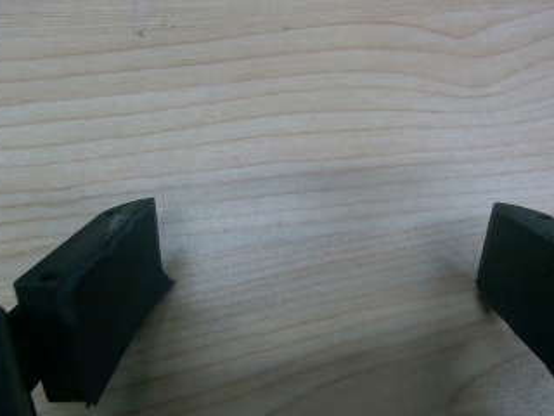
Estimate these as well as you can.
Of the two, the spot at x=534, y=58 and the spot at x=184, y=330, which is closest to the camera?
spot at x=184, y=330
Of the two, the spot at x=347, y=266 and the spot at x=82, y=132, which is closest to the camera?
spot at x=347, y=266
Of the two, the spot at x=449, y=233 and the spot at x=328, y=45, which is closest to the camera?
spot at x=449, y=233
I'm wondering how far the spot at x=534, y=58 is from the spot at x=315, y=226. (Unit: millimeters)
107
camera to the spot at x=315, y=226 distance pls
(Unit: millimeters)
108
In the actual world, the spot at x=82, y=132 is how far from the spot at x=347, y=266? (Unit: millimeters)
94
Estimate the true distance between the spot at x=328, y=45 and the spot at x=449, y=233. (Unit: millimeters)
81
